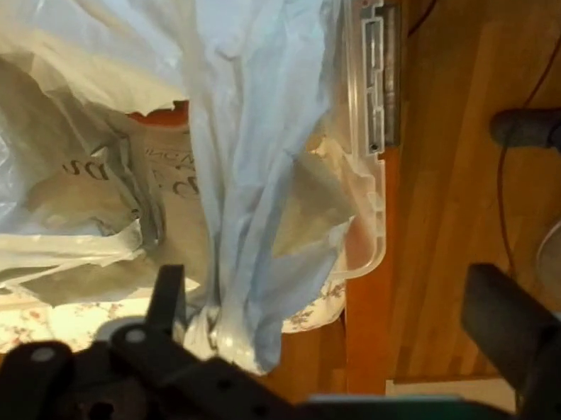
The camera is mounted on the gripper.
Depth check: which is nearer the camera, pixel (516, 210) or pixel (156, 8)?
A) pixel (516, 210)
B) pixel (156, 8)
B) pixel (156, 8)
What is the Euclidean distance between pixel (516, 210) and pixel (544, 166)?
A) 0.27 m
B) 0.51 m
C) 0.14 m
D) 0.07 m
C) 0.14 m
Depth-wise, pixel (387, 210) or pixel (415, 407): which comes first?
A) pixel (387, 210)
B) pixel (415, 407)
B) pixel (415, 407)
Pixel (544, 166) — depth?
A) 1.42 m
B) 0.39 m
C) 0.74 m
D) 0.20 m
A) 1.42 m
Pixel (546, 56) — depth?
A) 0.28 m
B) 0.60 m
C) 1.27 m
C) 1.27 m
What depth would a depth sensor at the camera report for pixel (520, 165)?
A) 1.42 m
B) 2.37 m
A) 1.42 m
